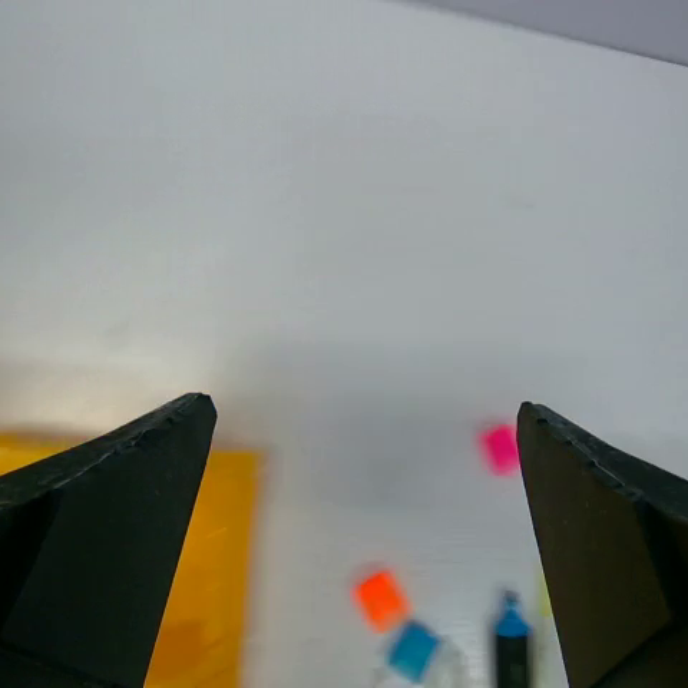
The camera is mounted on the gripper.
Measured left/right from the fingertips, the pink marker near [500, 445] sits 8.9 centimetres to the right.
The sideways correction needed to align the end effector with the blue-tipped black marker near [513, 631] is 9.5 centimetres to the right.
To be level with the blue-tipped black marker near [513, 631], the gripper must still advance 1.3 centimetres.
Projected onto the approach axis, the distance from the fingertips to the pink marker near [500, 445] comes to 12.3 centimetres.
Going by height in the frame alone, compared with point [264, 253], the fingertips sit lower.
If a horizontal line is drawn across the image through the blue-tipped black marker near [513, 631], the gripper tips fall above it.
